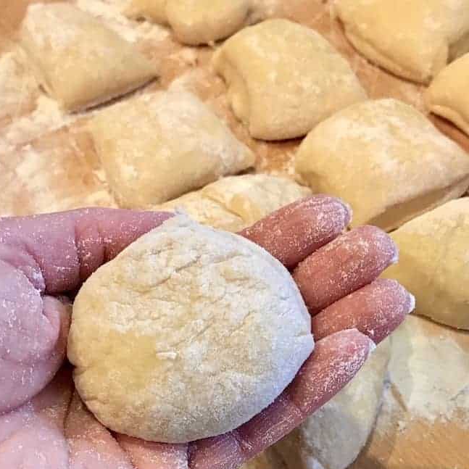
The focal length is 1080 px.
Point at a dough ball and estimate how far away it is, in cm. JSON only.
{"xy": [187, 334], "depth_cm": 32.3}
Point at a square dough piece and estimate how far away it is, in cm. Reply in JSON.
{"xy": [164, 148], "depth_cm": 45.9}
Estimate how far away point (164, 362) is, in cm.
32.1
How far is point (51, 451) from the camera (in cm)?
31.9
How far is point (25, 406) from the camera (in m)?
0.332
